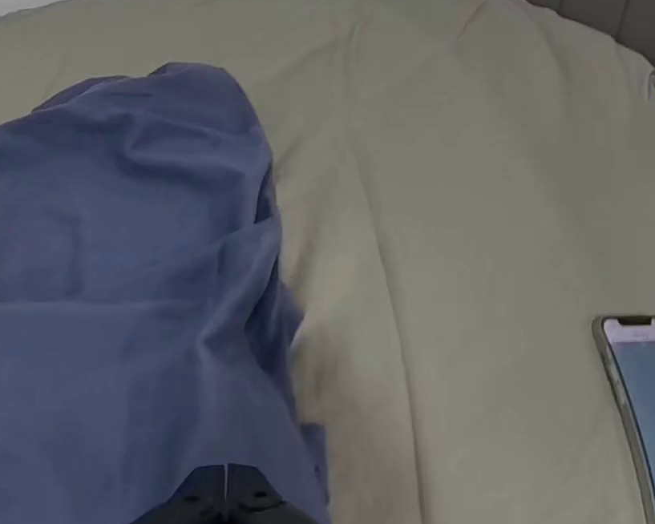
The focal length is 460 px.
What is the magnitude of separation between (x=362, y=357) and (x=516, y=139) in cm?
27.1

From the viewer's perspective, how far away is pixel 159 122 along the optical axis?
28.9 centimetres

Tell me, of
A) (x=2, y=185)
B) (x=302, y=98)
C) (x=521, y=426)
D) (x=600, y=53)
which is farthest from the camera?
(x=600, y=53)

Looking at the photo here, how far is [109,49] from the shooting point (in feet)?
1.618

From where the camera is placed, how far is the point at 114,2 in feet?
2.252

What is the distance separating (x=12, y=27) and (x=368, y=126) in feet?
2.351

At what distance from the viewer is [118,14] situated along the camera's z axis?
615 mm

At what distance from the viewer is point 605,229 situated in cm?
32.3

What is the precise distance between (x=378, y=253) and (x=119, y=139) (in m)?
0.191

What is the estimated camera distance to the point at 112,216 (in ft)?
0.868

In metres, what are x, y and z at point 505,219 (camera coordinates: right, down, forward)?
(0.129, -0.031, 0.316)

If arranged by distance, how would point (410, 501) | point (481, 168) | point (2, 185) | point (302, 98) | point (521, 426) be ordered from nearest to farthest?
point (410, 501) < point (521, 426) < point (2, 185) < point (481, 168) < point (302, 98)

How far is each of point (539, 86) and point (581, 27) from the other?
29.0 cm

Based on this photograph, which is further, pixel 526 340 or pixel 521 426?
pixel 526 340

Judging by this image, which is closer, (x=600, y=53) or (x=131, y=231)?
(x=131, y=231)

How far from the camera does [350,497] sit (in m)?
0.183

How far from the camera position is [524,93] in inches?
17.75

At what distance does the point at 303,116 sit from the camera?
1.254ft

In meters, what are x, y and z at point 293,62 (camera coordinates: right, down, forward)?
(-0.030, -0.215, 0.460)

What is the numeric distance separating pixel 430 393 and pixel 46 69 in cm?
55.1

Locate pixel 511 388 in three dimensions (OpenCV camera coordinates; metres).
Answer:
(0.101, 0.065, 0.228)

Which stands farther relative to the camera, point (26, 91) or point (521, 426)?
point (26, 91)

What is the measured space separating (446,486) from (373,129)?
28.1cm
